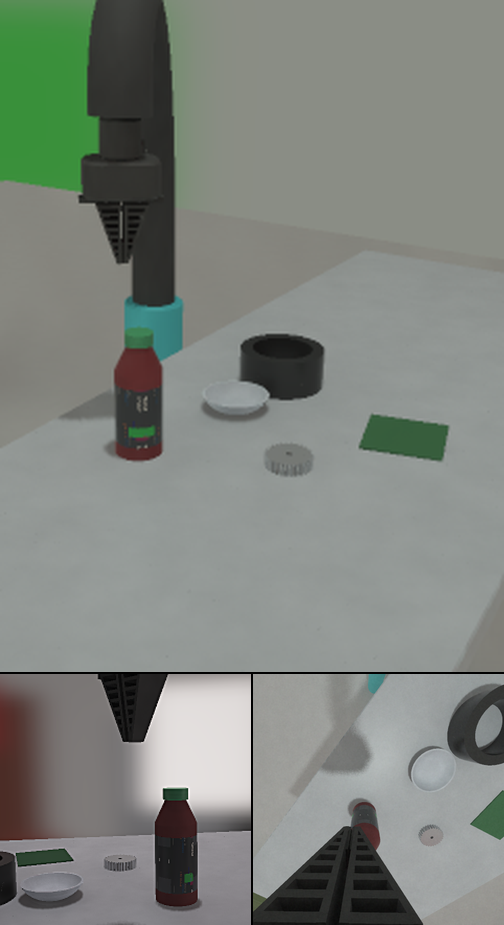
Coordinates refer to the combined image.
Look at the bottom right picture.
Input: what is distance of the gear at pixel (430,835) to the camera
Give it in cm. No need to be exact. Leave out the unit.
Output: 34
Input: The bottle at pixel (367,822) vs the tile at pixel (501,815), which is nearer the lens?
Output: bottle
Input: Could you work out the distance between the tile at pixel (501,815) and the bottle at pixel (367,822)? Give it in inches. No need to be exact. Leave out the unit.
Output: 12
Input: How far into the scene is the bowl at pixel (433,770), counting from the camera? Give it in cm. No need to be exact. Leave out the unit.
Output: 29
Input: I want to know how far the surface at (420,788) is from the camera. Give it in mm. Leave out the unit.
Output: 286
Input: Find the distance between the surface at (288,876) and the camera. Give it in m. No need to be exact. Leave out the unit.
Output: 0.38
